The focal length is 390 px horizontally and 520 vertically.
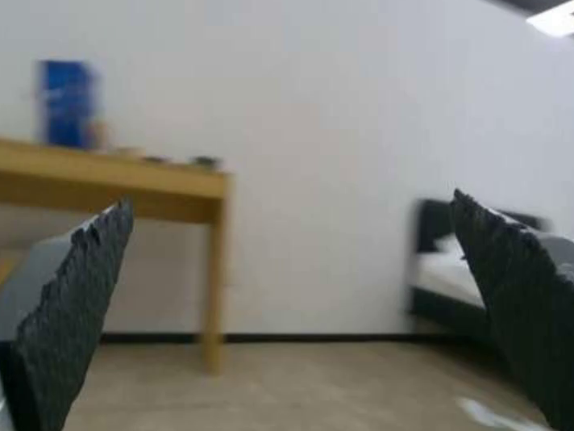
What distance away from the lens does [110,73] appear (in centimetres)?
216.0

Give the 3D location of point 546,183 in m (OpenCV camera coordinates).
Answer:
(2.255, -0.209, 3.544)

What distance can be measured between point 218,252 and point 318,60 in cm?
127.8

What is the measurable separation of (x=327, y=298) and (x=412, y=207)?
85.6 cm

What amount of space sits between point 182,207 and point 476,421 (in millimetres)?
1653

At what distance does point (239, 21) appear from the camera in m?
2.456

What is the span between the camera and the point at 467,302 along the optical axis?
8.223 ft

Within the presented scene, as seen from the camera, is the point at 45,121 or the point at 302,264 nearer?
the point at 45,121

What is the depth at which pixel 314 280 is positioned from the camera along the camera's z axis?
2.681 meters

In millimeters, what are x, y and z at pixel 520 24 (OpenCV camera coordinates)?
(1940, -1196, 3378)

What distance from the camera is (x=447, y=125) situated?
311.5 centimetres

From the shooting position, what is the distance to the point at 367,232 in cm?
284.4

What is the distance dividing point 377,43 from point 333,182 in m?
0.834

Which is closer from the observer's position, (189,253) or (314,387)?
(314,387)

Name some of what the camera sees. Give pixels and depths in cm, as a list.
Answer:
- wooden desk (61, 173): 175.2 cm
- bed (439, 269): 274.0 cm

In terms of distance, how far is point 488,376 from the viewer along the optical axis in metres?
2.429

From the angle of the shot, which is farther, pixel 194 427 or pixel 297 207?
pixel 297 207

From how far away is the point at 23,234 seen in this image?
201.7 centimetres
